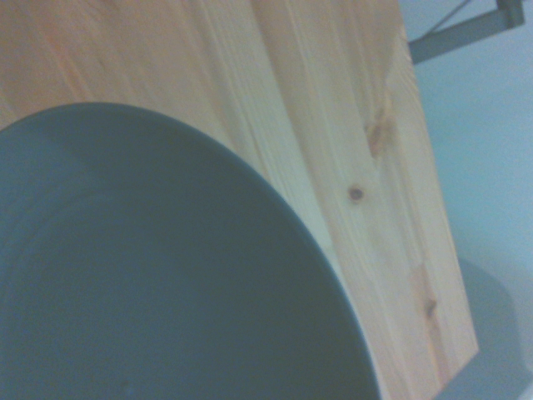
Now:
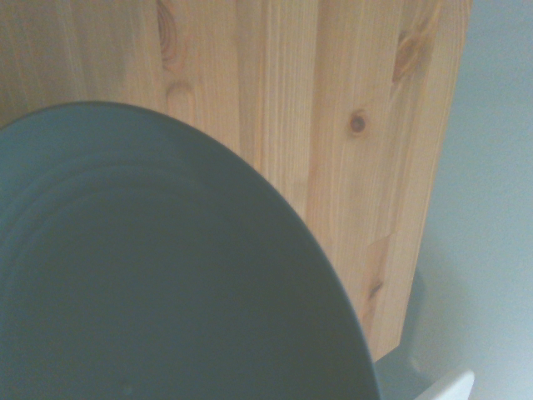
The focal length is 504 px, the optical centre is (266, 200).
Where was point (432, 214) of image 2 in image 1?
[490, 228]
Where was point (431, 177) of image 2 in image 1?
[441, 208]
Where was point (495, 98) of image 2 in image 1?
[498, 118]
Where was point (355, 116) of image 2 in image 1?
[351, 189]
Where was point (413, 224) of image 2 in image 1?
[442, 248]
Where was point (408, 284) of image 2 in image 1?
[462, 297]
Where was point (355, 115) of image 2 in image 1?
[351, 189]
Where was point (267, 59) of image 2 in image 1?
[273, 181]
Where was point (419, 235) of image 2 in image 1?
[452, 255]
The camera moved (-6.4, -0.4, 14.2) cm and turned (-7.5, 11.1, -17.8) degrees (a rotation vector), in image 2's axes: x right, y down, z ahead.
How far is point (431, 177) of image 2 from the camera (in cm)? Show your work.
Match in image 1: (441, 208)
Lens distortion: small
Corrected for the turn = (441, 208) rotated by (7.5, -11.1, 17.8) degrees = (338, 180)
Parallax in x = 338 - 431 = -93 px
Pixels from centre = 338 - 266 = 72 px
Depth = (focal length * move right - pixels from centre * move ahead) / parallax = (504 * (-6.4) - 72 * 14.2) / (-93) = (-3225.6 - 1022.4) / (-93) = -4248 / (-93) = 45.7 cm
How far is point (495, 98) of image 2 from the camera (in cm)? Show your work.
Match in image 1: (498, 118)
Lens distortion: small
Corrected for the turn = (498, 118) rotated by (7.5, -11.1, 17.8) degrees = (415, 115)
Parallax in x = 415 - 495 = -80 px
Pixels from centre = 415 - 266 = 149 px
Depth = (focal length * move right - pixels from centre * move ahead) / parallax = (504 * (-6.4) - 149 * 14.2) / (-80) = (-3225.6 - 2115.8) / (-80) = -5341.4 / (-80) = 66.8 cm
